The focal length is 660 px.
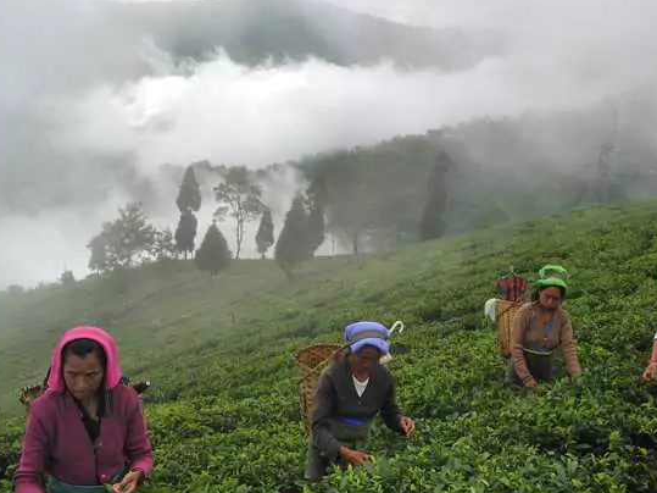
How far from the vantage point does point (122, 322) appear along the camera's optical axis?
69.5 metres

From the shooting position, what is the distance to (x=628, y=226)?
2875cm

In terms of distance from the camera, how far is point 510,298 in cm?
1014

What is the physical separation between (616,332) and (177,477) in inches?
277

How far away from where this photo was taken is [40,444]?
15.1 feet

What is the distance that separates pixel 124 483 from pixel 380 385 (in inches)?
88.0

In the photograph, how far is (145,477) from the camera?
16.1 ft

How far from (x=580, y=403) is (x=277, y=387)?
9169 mm

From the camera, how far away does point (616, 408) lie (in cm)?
631

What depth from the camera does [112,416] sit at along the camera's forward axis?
15.7ft

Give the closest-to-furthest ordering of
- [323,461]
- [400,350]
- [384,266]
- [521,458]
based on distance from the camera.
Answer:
[521,458] < [323,461] < [400,350] < [384,266]

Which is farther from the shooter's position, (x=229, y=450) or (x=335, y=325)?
(x=335, y=325)

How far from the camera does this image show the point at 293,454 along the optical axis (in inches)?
319

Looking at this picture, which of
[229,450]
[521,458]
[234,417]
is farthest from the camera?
[234,417]

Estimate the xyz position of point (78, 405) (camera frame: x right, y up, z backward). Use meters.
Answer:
(-1.74, -1.11, -4.70)

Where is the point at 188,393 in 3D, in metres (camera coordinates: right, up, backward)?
(-3.81, -4.02, -18.26)

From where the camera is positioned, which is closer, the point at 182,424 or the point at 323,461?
the point at 323,461

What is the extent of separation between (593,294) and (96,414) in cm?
1335

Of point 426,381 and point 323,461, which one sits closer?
point 323,461

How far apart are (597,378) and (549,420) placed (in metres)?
1.26

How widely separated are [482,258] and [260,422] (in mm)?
23655

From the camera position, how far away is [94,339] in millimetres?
4580

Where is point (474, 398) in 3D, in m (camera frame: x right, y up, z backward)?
(1.97, -2.05, -8.80)
